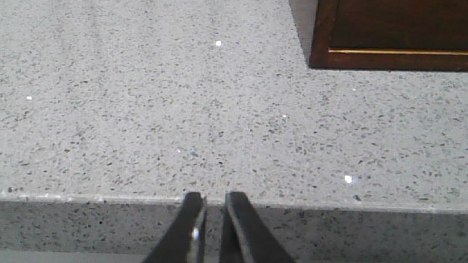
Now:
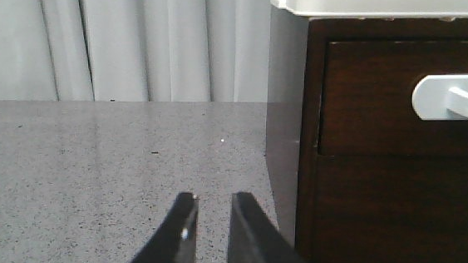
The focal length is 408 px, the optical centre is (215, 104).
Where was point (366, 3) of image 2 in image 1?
out of view
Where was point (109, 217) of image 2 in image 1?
[100, 11]
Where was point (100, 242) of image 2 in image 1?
[91, 30]
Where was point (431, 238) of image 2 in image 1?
out of view
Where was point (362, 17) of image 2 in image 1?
out of view
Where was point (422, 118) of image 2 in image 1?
out of view
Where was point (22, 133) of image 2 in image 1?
out of view
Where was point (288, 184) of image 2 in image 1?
out of view
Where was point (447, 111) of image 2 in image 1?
out of view
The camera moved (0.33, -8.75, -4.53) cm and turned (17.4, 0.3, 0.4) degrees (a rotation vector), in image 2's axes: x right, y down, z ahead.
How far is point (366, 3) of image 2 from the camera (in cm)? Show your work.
In image 1: out of view, so can't triangulate
Depth by eye: about 25.5 cm
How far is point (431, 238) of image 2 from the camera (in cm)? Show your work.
In image 1: out of view, so can't triangulate
Depth by eye: about 30.6 cm
